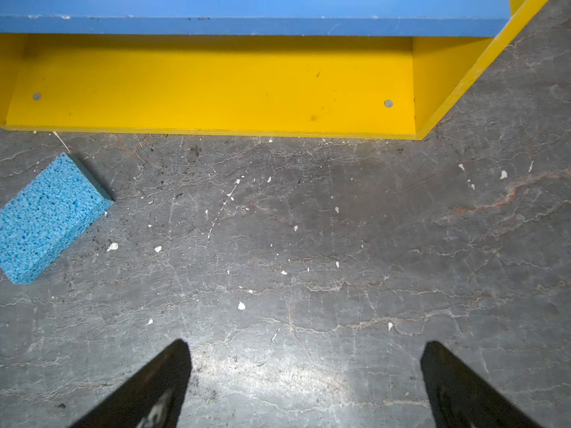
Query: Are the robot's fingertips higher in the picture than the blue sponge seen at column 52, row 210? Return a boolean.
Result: false
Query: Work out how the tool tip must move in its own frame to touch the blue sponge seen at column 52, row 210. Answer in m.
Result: 0.281m to the left, 0.024m down, 0.170m forward
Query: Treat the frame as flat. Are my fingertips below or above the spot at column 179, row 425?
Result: above
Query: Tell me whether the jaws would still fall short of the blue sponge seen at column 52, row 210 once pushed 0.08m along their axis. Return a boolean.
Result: true
